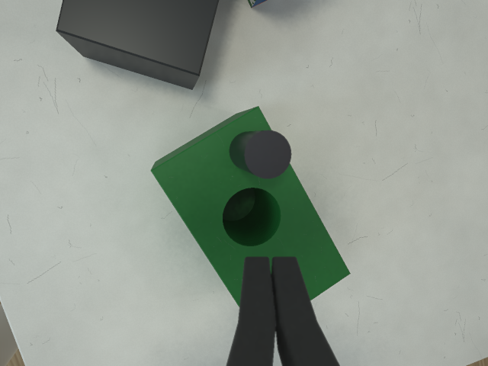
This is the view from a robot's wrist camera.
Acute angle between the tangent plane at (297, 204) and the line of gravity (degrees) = 90 degrees
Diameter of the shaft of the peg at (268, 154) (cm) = 2 cm
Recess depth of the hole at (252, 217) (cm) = 5 cm
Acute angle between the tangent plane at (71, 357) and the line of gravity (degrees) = 90 degrees
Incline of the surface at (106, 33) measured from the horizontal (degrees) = 0 degrees
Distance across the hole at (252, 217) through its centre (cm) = 3 cm
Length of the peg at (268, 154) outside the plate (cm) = 3 cm
